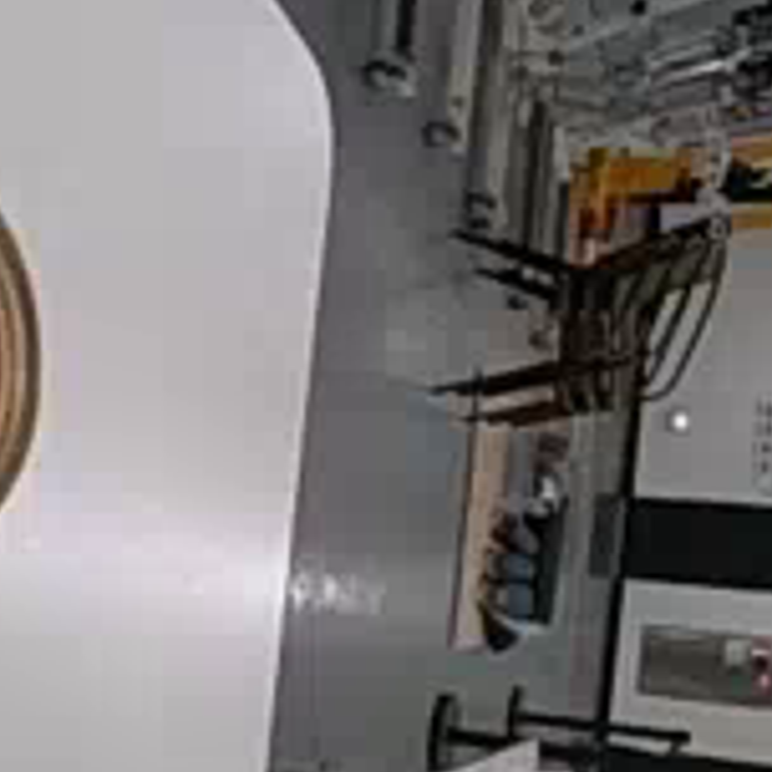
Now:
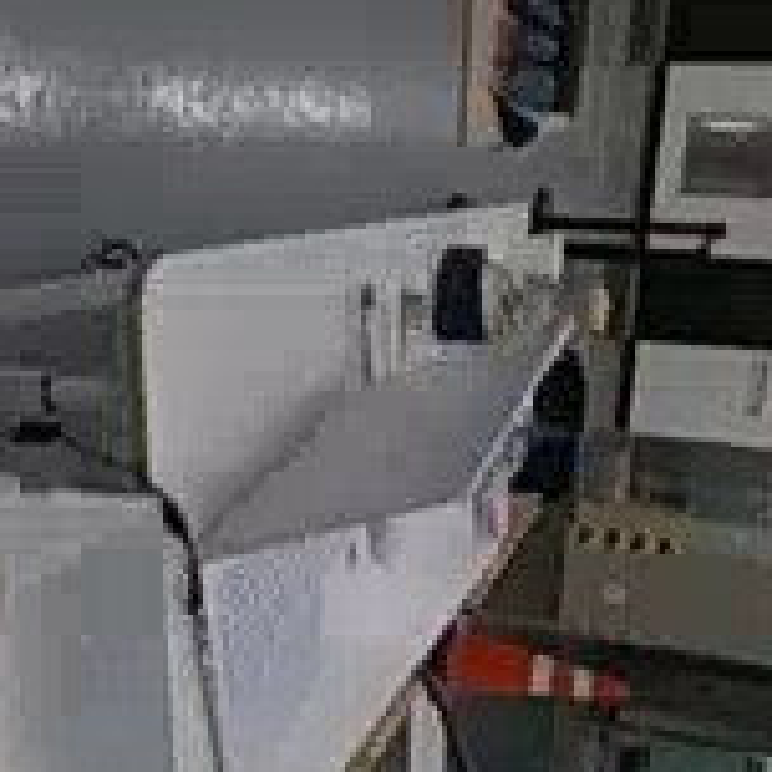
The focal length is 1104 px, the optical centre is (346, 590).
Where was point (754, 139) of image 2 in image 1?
[702, 650]
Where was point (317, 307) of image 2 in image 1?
out of view
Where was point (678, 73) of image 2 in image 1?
[632, 589]
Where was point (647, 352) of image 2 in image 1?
out of view
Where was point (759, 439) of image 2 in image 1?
out of view
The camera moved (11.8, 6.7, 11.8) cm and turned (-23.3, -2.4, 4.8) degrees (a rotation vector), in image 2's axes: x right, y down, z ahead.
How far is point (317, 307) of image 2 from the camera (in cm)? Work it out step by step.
Match in image 1: out of view, so can't triangulate
Depth ~ 101.4 cm
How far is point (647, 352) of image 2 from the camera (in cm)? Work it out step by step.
Match in image 1: out of view, so can't triangulate
Depth ~ 988.1 cm
